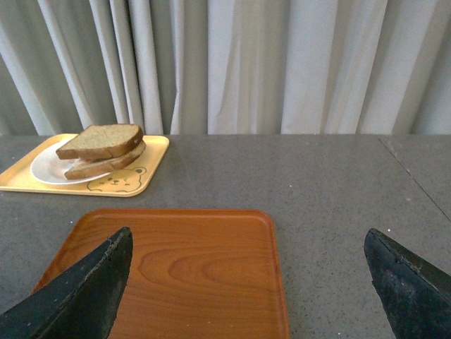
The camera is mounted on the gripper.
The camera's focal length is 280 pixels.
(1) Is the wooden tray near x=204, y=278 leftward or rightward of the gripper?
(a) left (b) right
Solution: a
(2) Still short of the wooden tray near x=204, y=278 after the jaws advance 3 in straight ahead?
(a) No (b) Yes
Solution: b
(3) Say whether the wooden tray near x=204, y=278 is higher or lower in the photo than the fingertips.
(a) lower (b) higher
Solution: a
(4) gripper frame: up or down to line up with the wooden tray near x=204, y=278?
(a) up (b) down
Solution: b
